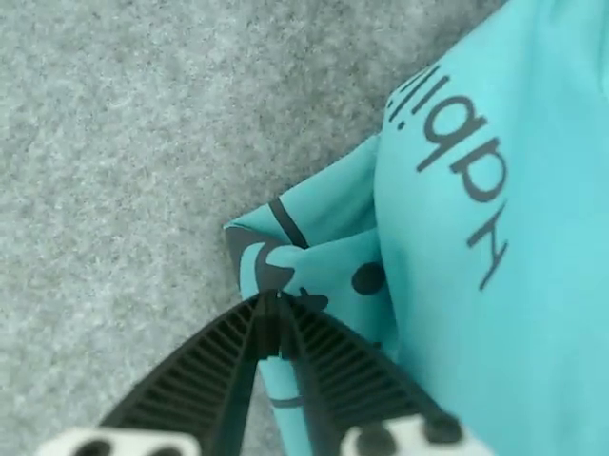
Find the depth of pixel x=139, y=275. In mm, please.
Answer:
158mm
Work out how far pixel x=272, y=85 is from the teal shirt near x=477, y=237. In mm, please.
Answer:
96mm
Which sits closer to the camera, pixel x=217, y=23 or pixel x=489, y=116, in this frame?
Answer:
pixel x=489, y=116
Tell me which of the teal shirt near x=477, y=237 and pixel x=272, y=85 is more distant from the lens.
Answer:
pixel x=272, y=85
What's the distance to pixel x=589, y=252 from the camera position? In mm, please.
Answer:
117mm
